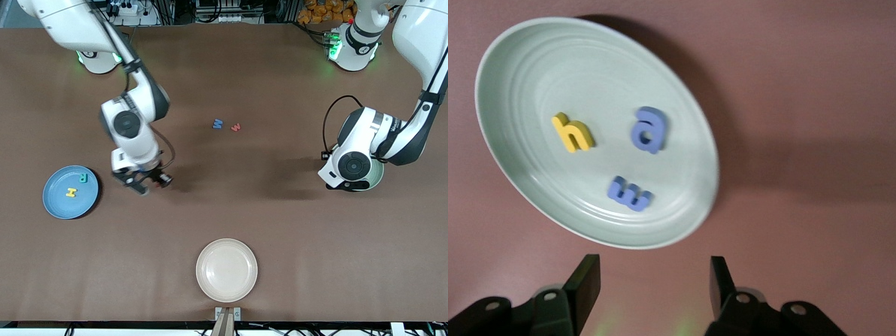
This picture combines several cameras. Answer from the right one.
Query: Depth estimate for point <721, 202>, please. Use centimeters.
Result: 24.6 cm
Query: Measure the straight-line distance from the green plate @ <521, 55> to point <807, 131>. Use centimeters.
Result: 20.8 cm
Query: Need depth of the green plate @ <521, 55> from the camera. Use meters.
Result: 0.210 m
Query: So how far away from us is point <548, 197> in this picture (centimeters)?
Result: 28.6 cm
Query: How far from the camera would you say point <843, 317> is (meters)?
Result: 0.287 m
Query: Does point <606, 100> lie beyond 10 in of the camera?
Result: No
